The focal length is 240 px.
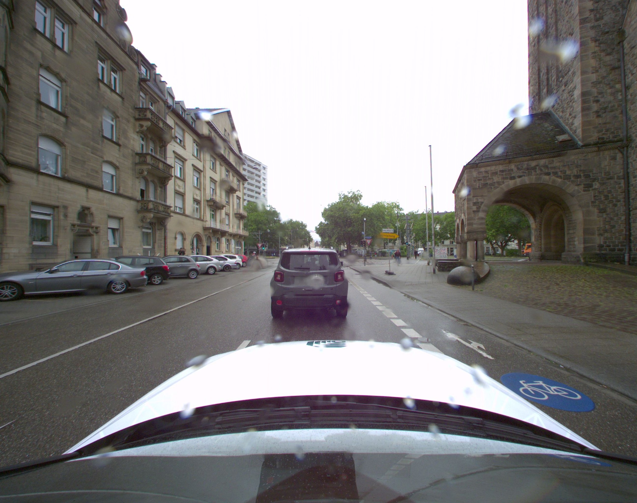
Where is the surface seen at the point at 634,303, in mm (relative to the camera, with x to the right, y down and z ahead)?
(7765, 1303, 5931)

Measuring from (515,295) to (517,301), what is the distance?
0.91 m

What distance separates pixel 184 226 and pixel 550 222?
32097 mm

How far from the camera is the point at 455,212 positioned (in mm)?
21000

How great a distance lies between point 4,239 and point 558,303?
21385mm

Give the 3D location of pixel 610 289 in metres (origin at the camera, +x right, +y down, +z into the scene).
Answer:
(8.83, 1.21, 7.33)

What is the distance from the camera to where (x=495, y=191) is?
47.7ft

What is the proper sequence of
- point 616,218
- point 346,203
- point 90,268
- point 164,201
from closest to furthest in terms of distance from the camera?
point 90,268, point 616,218, point 164,201, point 346,203

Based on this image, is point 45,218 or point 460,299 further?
point 45,218

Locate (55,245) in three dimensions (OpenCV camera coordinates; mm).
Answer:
(-14639, -244, 13052)

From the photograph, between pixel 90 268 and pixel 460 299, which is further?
pixel 90 268

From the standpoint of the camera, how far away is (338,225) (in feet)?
241

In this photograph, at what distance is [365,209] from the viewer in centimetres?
6915

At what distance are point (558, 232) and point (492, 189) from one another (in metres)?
6.92

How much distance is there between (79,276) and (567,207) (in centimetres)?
2468

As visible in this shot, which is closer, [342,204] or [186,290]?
[186,290]

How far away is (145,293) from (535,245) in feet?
84.6

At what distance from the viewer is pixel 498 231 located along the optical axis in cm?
6136

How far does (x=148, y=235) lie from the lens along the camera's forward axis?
68.0 ft

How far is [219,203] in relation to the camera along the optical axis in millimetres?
34269

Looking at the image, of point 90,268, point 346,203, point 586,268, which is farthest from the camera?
point 346,203

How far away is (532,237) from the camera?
19.2 m

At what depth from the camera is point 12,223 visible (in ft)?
36.4
